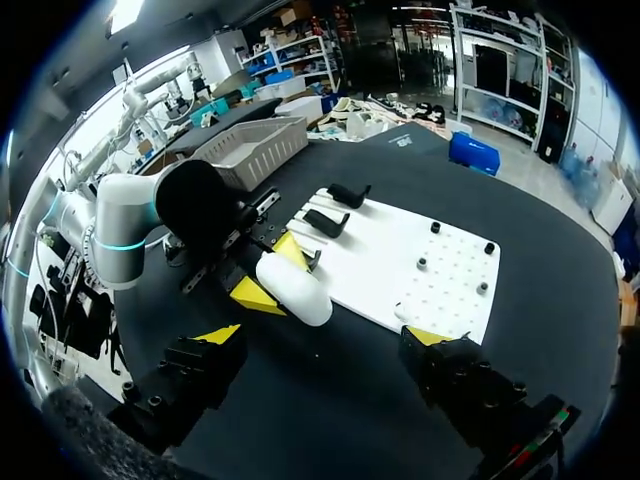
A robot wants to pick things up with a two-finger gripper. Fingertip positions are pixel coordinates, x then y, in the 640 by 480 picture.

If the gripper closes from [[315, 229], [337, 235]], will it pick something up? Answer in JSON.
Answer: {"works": false, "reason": "too_narrow"}

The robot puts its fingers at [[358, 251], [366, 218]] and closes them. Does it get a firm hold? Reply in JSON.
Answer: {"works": false, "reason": "slips"}

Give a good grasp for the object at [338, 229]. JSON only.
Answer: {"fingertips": [[319, 240], [336, 218]]}

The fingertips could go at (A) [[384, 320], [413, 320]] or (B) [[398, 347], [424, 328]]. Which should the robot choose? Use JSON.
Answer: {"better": "A", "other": "slips"}

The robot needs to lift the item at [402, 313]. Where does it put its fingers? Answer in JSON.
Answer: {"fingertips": [[385, 330], [410, 312]]}

